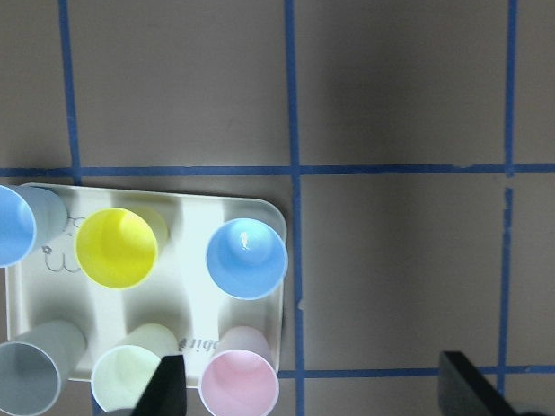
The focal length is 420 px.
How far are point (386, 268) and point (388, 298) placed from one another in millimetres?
37

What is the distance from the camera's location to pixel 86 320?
1.552 feet

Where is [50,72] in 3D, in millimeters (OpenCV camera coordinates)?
(-242, -145, 445)

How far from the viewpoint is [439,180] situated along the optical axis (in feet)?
1.537

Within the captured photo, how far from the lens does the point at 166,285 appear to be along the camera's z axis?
47.1 cm

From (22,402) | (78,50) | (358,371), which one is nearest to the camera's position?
(22,402)

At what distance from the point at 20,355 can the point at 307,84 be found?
1.355 ft

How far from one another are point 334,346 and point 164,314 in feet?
0.659

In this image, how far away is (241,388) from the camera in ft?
1.454

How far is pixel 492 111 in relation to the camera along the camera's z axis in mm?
461

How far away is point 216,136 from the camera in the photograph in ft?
1.497

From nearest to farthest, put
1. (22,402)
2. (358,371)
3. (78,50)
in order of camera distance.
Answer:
(22,402)
(78,50)
(358,371)

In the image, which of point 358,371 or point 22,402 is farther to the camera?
point 358,371

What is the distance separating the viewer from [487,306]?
0.488m

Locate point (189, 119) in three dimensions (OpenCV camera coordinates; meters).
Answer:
(-0.096, -0.096, 0.454)

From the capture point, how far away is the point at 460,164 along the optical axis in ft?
1.532

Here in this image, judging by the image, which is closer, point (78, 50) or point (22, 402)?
point (22, 402)

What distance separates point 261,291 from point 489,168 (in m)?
0.291

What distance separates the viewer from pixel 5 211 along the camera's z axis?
1.423 ft

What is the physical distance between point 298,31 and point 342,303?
305mm

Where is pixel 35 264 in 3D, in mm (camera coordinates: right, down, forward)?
(-271, 64, 465)

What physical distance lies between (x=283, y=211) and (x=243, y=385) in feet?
0.634
